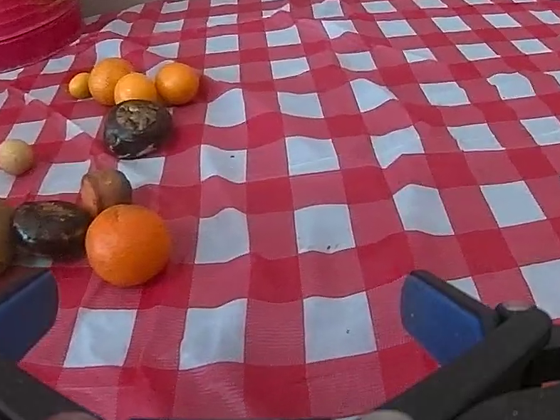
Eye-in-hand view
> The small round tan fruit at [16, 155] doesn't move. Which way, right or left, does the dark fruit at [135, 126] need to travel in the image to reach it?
left
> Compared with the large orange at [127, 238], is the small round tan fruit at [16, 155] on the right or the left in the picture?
left
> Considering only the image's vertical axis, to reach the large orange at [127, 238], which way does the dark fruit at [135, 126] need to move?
down
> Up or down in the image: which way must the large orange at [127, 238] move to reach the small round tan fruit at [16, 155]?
up
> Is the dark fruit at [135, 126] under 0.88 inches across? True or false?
false
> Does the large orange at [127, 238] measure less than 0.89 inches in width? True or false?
false
